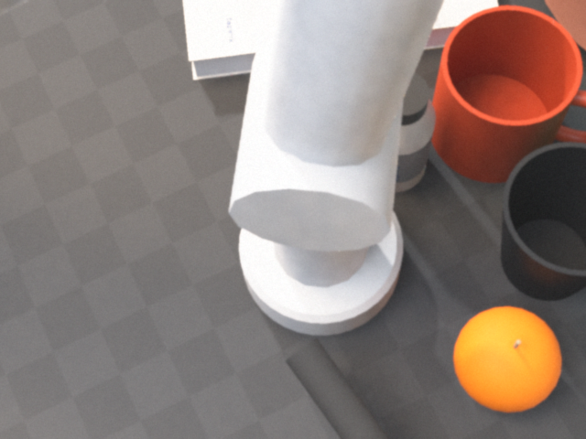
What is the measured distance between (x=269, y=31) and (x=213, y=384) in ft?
0.795

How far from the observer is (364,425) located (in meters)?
0.540

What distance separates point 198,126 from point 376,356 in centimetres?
20.0

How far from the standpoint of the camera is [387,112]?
409 millimetres

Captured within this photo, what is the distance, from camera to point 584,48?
2.207ft

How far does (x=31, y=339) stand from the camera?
0.631 meters

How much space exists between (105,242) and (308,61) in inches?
12.63

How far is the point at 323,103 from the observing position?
391 mm

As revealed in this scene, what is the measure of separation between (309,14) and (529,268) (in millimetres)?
281

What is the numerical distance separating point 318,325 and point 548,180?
164mm

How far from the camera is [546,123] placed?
59.4 centimetres

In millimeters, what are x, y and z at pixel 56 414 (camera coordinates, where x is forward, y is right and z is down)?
(613, -146, 121)

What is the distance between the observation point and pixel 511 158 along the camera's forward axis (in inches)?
24.75

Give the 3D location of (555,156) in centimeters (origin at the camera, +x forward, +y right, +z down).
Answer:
(58.5, 15.3, -3.6)

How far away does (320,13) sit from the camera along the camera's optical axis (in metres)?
0.340

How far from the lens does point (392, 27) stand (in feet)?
1.110

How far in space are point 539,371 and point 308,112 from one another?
244mm

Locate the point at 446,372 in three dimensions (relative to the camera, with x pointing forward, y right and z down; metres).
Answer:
(0.616, 0.094, 0.094)
